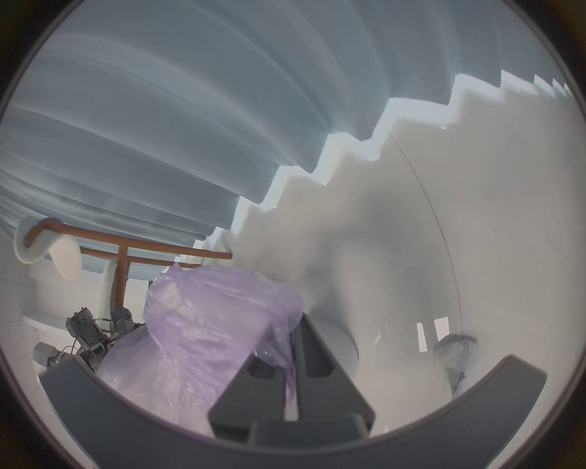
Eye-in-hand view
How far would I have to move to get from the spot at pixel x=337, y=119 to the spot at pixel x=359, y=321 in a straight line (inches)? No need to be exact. I'd say 17 in.
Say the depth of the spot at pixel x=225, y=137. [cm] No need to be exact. Looks like 33 cm.
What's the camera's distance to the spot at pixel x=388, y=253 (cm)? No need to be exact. It's 26 cm away.
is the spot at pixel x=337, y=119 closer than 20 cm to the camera No.
